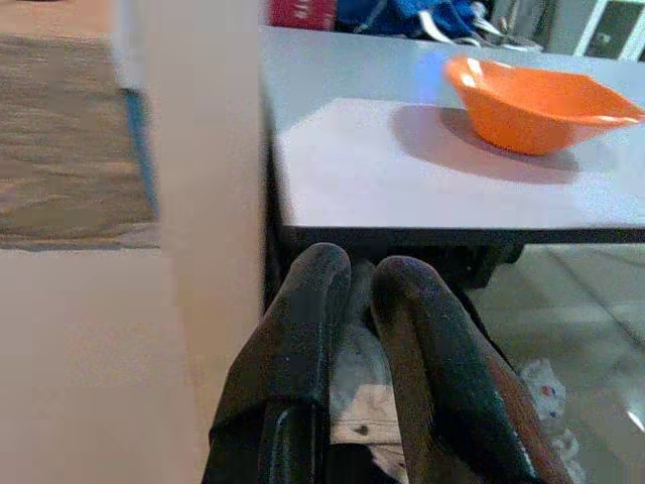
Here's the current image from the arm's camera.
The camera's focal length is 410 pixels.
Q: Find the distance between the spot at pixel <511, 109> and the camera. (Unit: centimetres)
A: about 36.7 cm
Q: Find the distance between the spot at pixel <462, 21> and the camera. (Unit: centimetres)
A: about 98.3 cm
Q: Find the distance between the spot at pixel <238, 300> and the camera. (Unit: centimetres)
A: about 45.9 cm
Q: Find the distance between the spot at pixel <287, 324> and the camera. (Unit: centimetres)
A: about 7.0 cm
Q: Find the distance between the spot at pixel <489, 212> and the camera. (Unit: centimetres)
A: about 31.6 cm
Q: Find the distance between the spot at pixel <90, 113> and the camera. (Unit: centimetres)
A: about 30.1 cm
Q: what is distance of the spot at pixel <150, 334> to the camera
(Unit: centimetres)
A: about 47.7 cm
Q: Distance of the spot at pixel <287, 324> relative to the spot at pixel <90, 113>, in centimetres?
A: about 30.8 cm
